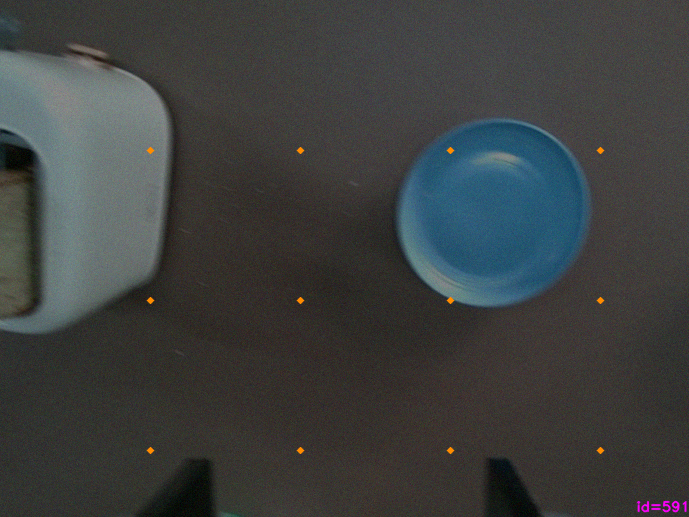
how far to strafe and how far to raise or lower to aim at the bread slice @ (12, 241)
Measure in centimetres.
Left: 27.2 cm / up: 8.4 cm.
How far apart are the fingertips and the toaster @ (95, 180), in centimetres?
Approximately 33.6 cm.
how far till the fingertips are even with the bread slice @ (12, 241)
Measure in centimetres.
Approximately 19.4 cm.
